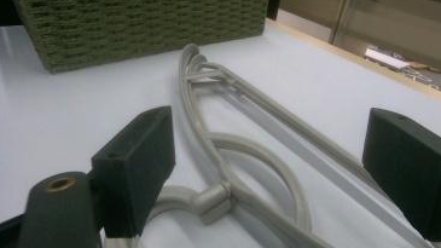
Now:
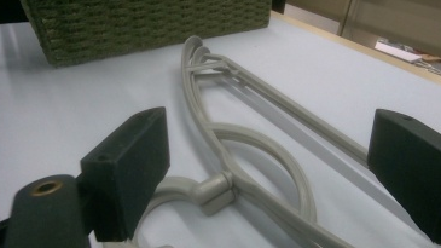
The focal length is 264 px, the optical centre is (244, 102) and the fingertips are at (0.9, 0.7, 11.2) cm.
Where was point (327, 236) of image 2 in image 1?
[322, 244]
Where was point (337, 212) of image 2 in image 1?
[331, 221]
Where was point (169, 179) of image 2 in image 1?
[169, 189]
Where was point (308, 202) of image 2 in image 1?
[304, 212]
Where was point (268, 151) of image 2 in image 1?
[265, 161]
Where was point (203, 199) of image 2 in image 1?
[202, 208]
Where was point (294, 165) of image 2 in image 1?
[290, 175]
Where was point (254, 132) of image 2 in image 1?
[251, 142]
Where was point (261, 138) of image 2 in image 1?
[258, 148]
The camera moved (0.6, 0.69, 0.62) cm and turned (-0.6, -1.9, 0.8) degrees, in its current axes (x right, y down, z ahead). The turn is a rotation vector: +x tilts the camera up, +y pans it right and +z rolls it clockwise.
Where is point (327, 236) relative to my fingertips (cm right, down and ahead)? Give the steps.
In image 1: (322, 244)
Lens distortion: small
With the camera's turn undone = (322, 244) rotated by (0.6, 1.9, -0.8) degrees = (333, 241)
Shift in x = 333 - 327 = 6 px, too small to triangulate
Estimated depth ≈ 15.3 cm
Right of the camera = (x - centre x) · depth / focal length = (327 - 244) · 15.3 / 264 = 4.8 cm
Down from the camera = (y - centre y) · depth / focal length = (236 - 102) · 15.3 / 264 = 7.8 cm
From the fingertips = (right, down, depth) - fingertips = (4.8, 7.8, 15.3) - (0.9, 0.7, 11.2) = (3.9, 7.1, 4.1) cm
Between the fingers? no
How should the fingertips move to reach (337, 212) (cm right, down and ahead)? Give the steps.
In image 1: (331, 221)
Lens distortion: small
With the camera's turn undone = (331, 221) rotated by (0.6, 1.9, -0.8) degrees = (342, 218)
Shift in y = 218 - 212 = 6 px, too small to triangulate
Estimated depth ≈ 19.6 cm
Right of the camera = (x - centre x) · depth / focal length = (337 - 244) · 19.6 / 264 = 6.9 cm
Down from the camera = (y - centre y) · depth / focal length = (212 - 102) · 19.6 / 264 = 8.2 cm
From the fingertips = (right, down, depth) - fingertips = (6.9, 8.2, 19.6) - (0.9, 0.7, 11.2) = (6.0, 7.5, 8.4) cm
Between the fingers? no
